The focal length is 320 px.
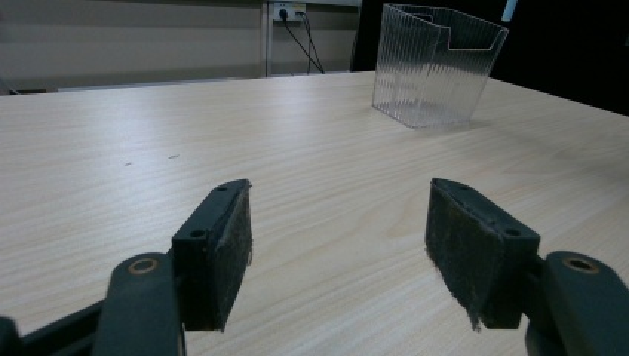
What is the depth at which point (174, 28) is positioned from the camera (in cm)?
132.9

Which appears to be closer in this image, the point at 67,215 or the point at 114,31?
the point at 67,215

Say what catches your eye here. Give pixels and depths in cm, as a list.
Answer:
- box [433,63]: 31.4 cm

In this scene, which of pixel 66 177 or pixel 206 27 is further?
pixel 206 27

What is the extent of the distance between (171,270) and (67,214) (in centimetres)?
17.1

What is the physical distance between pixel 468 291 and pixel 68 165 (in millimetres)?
269

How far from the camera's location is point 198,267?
6.8 centimetres

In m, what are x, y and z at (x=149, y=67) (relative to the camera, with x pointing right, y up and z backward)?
(-0.701, 0.469, -1.356)

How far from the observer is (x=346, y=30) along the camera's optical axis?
1.746 m

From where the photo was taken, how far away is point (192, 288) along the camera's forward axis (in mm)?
69

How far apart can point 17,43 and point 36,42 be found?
0.173 ft

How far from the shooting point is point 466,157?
1.003 feet

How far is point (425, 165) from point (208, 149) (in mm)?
189

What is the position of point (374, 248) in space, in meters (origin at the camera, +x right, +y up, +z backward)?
(0.035, -0.041, -0.189)

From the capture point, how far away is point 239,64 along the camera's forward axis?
5.152ft

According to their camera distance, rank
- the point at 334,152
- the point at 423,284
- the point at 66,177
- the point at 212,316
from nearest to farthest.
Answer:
the point at 212,316 < the point at 423,284 < the point at 66,177 < the point at 334,152

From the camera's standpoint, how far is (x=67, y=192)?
206 millimetres

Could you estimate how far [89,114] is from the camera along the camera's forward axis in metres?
0.311
